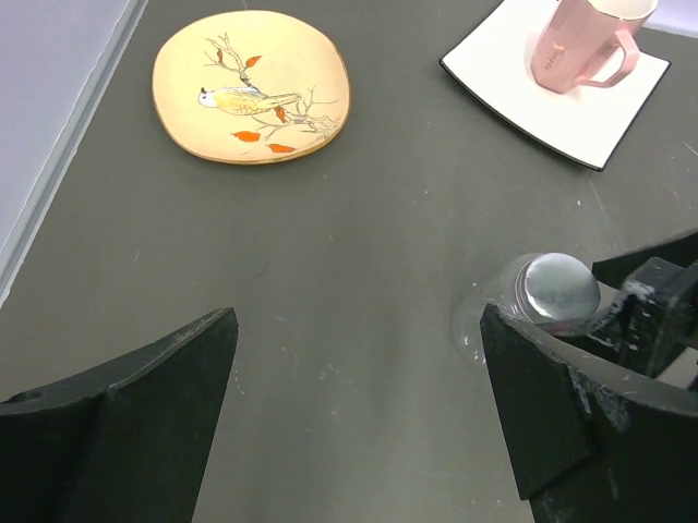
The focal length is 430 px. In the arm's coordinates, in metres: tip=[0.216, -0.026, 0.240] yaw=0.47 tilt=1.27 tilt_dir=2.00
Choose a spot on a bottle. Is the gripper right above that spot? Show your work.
Bottle: at (549, 288)
Going straight down, the gripper lands at: (325, 389)
Gap right in the image ≈ 0.135 m
Gap up in the image ≈ 0.049 m
Image right, in the arm's axes = (cos(yaw), sin(yaw)) = (cos(0.47), sin(0.47)) = (0.892, 0.453)
Image up, in the arm's axes = (-sin(yaw), cos(yaw)) = (-0.453, 0.892)
Move = gap right * image right + gap up * image up = 0.135 * (0.892, 0.453) + 0.049 * (-0.453, 0.892) = (0.098, 0.105) m
New position = tip + move = (0.216, -0.026) + (0.098, 0.105) = (0.314, 0.079) m
Distance to move = sqrt(0.098^2 + 0.105^2) = 0.144 m
Lined up (within 0.02 m)? 0.144 >= 0.02, so no
